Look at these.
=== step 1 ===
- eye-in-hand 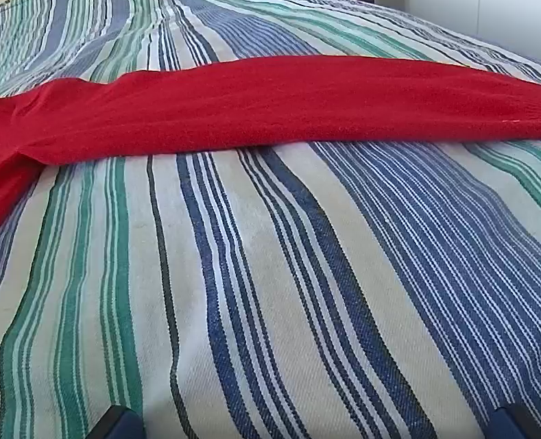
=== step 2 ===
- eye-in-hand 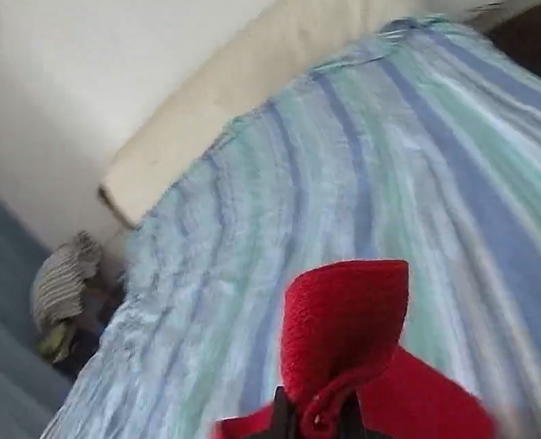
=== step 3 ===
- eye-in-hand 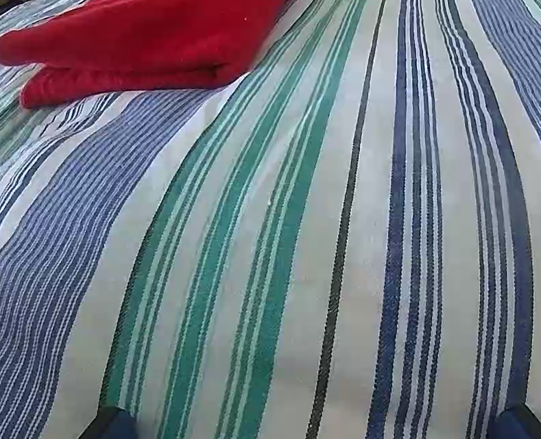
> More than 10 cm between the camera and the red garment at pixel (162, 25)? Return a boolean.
true
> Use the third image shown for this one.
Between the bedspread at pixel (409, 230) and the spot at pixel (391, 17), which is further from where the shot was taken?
The spot at pixel (391, 17) is further away.
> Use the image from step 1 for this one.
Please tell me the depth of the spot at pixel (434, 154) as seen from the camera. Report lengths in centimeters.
17.2 cm from the camera.
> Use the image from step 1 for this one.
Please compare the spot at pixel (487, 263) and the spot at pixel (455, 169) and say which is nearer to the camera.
I'd say the spot at pixel (487, 263).
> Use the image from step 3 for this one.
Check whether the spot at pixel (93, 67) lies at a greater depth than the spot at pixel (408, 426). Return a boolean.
true
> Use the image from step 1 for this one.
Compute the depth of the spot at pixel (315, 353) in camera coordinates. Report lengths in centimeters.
Around 10.4 cm.
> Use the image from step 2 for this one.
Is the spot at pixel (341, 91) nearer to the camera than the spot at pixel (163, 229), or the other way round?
The nearer one is the spot at pixel (341, 91).
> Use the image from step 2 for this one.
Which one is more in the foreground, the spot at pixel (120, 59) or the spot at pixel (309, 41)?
The spot at pixel (309, 41), by the look of it.
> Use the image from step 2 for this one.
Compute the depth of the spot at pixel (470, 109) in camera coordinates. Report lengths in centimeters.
About 73.3 cm from the camera.
